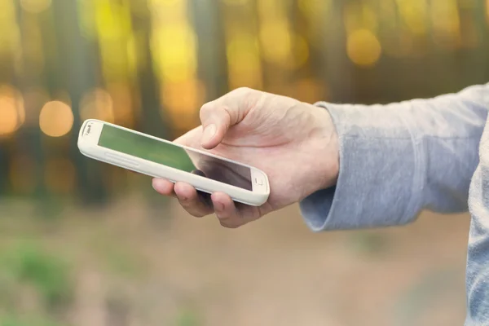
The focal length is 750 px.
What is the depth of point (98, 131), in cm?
48.2
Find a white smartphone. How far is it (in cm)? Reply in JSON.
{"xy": [173, 161], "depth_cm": 48.6}
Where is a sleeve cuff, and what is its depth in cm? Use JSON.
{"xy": [368, 171], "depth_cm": 53.0}
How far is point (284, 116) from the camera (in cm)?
52.7
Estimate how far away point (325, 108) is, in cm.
55.2
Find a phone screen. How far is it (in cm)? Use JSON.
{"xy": [175, 157], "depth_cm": 49.2}
